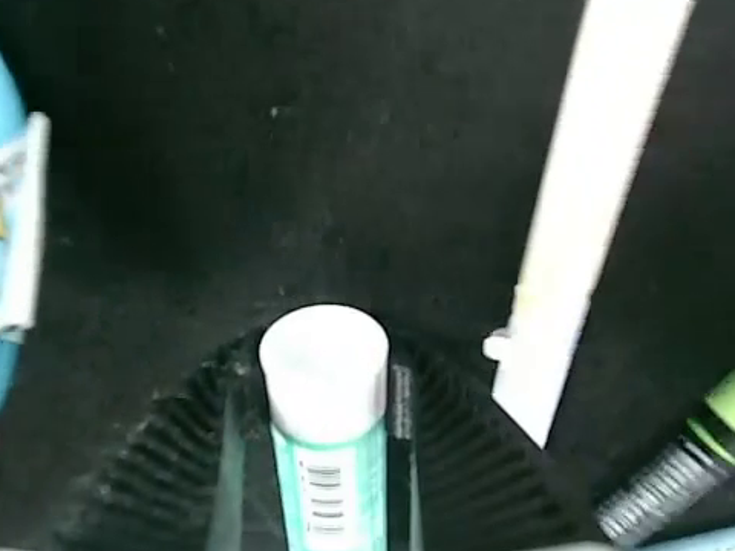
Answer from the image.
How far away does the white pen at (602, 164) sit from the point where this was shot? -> The distance from the camera to the white pen at (602, 164) is 119 millimeters.
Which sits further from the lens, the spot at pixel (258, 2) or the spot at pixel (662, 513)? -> Between the spot at pixel (662, 513) and the spot at pixel (258, 2), the more distant from the lens is the spot at pixel (662, 513).
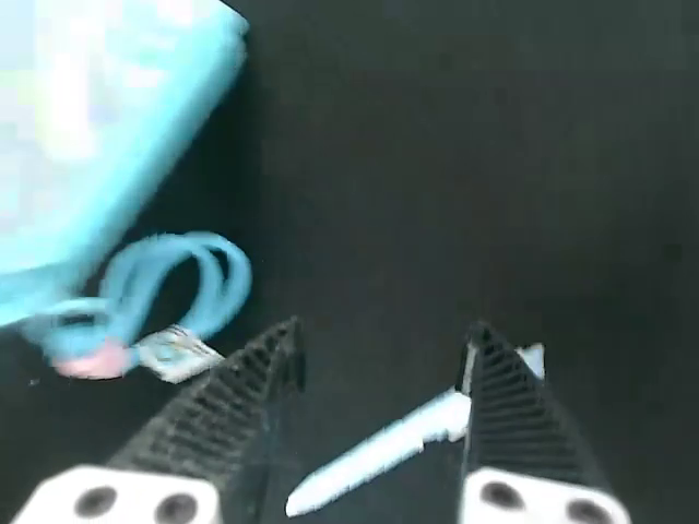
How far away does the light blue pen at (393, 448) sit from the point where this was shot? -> The distance from the camera to the light blue pen at (393, 448) is 245 millimeters.
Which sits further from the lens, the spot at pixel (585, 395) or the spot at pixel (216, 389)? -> Between the spot at pixel (216, 389) and the spot at pixel (585, 395), the more distant from the lens is the spot at pixel (585, 395).
